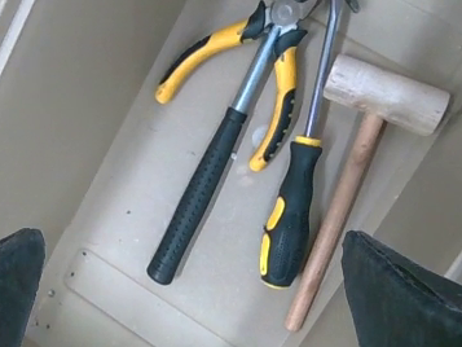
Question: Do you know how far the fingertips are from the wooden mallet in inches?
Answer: ~8.1 inches

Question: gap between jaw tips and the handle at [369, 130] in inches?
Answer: ~8.2 inches

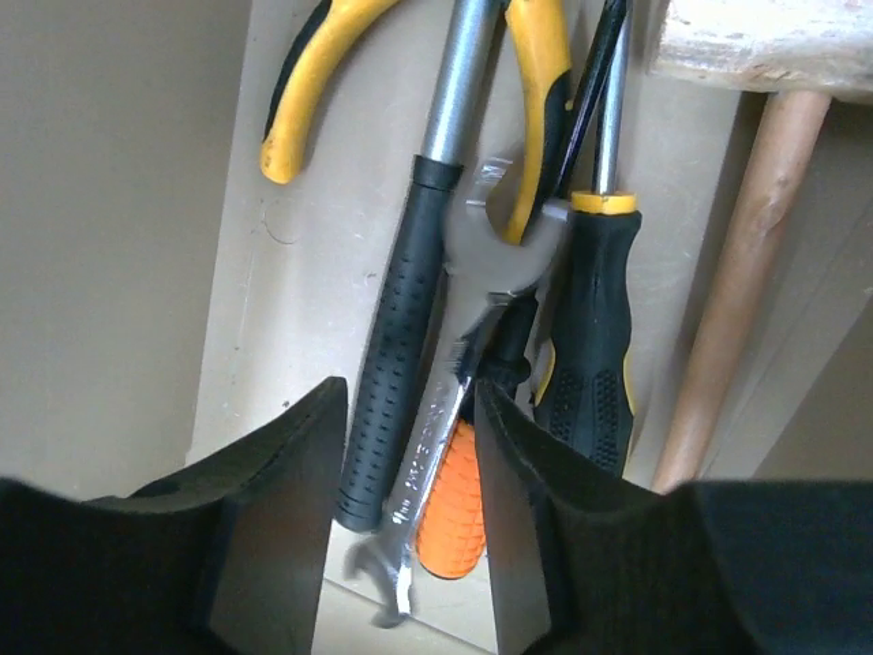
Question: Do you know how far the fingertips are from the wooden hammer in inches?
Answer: ~4.8 inches

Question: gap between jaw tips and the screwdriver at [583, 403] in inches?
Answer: ~1.9 inches

